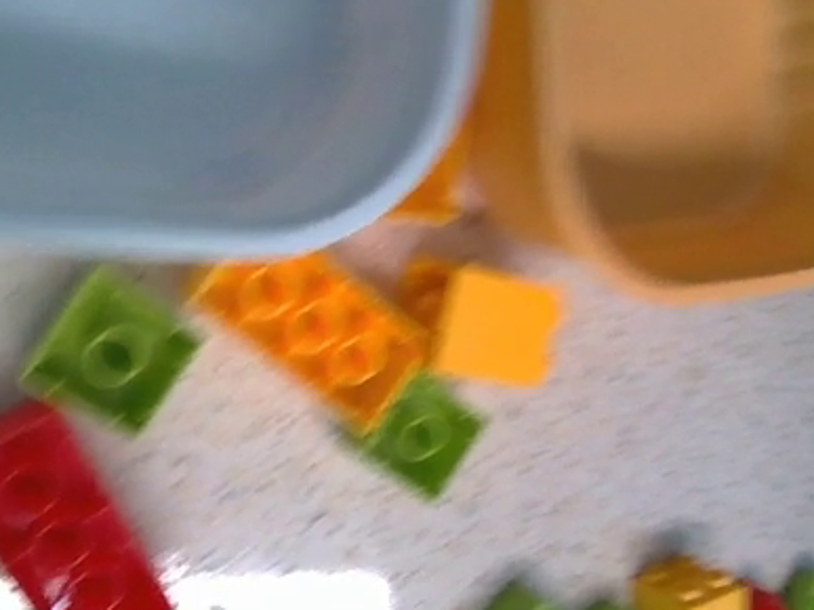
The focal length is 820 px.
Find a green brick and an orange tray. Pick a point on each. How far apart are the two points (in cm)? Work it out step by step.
Green brick: pixel (110, 356), depth ~ 20.0 cm
Orange tray: pixel (722, 89), depth ~ 29.7 cm
Difference in the image plane ~ 21.1 cm
Depth difference = 29.7 - 20.0 = 9.7 cm
Total distance = sqrt(difference in the image plane**2 + depth difference**2) = sqrt(21.1**2 + 9.7**2) = 23.2 cm
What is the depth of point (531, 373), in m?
0.25
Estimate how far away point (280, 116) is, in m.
0.22
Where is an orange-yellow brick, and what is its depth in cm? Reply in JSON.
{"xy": [690, 604], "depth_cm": 31.0}
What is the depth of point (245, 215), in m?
0.17
